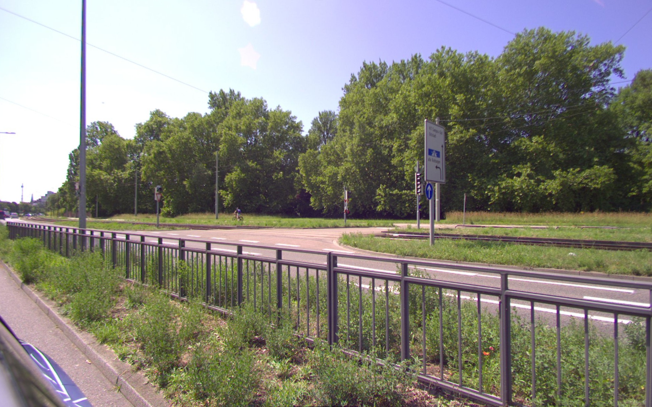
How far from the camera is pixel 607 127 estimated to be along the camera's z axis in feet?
130

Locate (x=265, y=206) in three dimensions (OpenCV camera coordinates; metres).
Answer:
(-10.35, 0.64, 62.92)

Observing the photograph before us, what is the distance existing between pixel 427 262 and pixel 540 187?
31.3 m

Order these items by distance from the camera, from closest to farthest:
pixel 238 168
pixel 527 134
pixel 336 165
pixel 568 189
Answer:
pixel 568 189
pixel 527 134
pixel 336 165
pixel 238 168

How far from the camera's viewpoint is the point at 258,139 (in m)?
66.2

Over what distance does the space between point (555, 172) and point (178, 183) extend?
60.3 metres

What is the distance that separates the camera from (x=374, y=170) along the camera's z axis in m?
54.0

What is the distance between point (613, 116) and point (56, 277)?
164 ft

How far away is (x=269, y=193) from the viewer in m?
62.1

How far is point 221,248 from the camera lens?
14.5m

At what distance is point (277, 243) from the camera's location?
16467 millimetres

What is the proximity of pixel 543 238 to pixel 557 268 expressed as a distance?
364 inches

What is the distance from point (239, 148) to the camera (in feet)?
209

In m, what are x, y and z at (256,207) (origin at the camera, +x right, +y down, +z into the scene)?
(-11.79, 0.82, 61.66)

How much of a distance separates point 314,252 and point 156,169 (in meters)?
59.5

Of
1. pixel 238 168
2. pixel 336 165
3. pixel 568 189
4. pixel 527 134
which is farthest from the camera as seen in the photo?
pixel 238 168

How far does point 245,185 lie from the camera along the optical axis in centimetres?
6016

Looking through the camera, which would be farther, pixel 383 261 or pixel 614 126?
pixel 614 126

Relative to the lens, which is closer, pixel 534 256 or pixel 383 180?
pixel 534 256

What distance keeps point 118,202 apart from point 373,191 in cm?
6366

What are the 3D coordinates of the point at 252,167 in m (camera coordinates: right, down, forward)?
(-12.46, -6.20, 61.49)

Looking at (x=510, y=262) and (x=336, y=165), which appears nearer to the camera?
(x=510, y=262)

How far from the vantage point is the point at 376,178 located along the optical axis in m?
47.6
